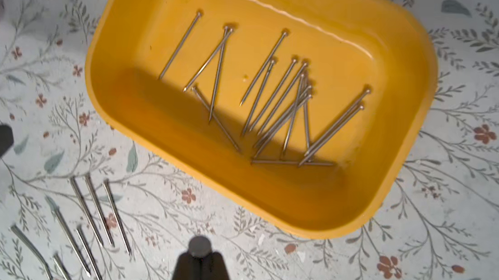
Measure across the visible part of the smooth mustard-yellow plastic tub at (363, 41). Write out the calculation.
Actual span ≈ 24.6 cm
Opposite edges: (107, 4), (409, 150)
Apparent span = √((409 - 107)² + (150 - 4)²) = 335 px
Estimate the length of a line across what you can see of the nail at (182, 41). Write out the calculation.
Actual span ≈ 7.5 cm
Opposite edges: (160, 80), (200, 11)
Apparent span = √((200 - 160)² + (80 - 11)²) = 80 px
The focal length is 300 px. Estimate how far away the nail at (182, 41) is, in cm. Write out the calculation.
Depth = focal length × actual span / apparent span = 300 × 7.5 / 80 = 28.1 cm
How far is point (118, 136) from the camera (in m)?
0.321
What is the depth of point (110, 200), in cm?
31.6
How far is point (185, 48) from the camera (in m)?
0.304
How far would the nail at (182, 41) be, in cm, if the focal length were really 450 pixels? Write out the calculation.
Depth = focal length × actual span / apparent span = 450 × 7.5 / 80 = 42.2 cm
